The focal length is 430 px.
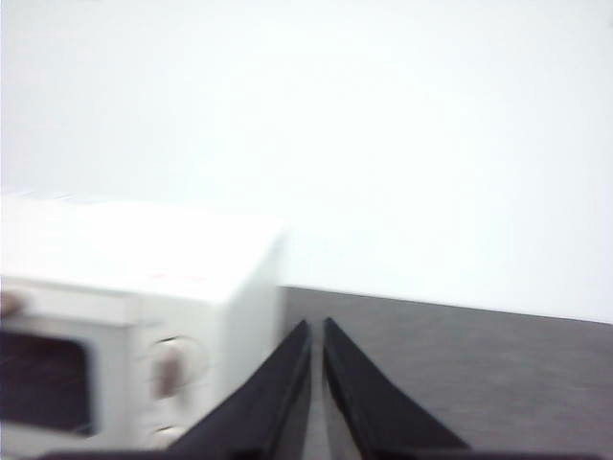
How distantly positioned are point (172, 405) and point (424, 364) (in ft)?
1.250

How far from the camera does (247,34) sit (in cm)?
69.6

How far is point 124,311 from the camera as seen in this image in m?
0.302

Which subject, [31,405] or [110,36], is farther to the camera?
[110,36]

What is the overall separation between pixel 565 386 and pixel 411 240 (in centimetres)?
31.1

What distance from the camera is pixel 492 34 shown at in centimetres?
66.6

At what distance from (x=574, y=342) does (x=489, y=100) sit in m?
0.409

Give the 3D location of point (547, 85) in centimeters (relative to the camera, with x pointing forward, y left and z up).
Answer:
(67.7, -36.4, 22.3)

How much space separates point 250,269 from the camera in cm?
35.2

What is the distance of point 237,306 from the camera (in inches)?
12.73

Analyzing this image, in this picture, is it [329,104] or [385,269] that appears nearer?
[329,104]

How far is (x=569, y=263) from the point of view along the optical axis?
745 mm

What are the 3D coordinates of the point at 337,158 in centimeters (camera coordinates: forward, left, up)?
(73.5, -4.0, 12.0)

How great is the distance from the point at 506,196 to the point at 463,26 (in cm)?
28.0

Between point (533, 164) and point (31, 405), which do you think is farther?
point (533, 164)

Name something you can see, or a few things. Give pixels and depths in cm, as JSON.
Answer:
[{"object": "oven", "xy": [135, 277], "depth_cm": 31.5}]

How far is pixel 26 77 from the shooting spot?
74.8 centimetres

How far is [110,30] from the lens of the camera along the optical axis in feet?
2.337
